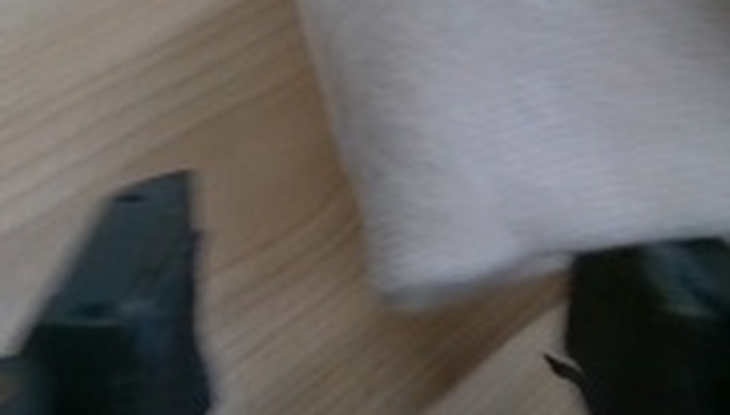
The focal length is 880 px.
**what is distance of pixel (296, 122) to the camera
(in cm) Leave out the unit.**
14.1

**Please compare pixel (336, 46) and pixel (336, 239) and say which is nearer to the camera.**
pixel (336, 46)

**Can you tell if pixel (90, 54) is closer to the camera than pixel (510, 163)? Write 1 for yes and 0 for no.**
0

**Roughly how far is pixel (90, 54) from pixel (336, 46) in the actual scene? (in cm) Leave out the unit.**
6.0

**Kindly provide the distance between pixel (510, 163) and pixel (296, 122). (in cm) Leave out the unit.**
5.7

**At what distance from the camera does pixel (445, 26) appear? (in cm) Leave out the unit.**
8.9

**I need to know if pixel (498, 376) is closer than 20 centimeters to the camera. Write 1 for yes and 0 for no.**
1

